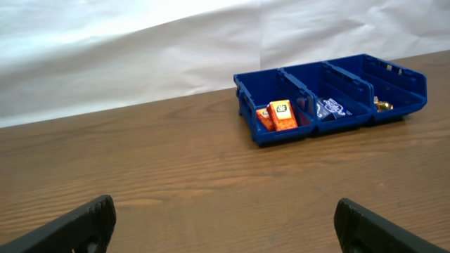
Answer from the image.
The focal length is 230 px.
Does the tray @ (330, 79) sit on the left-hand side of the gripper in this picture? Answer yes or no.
no
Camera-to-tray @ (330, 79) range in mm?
461
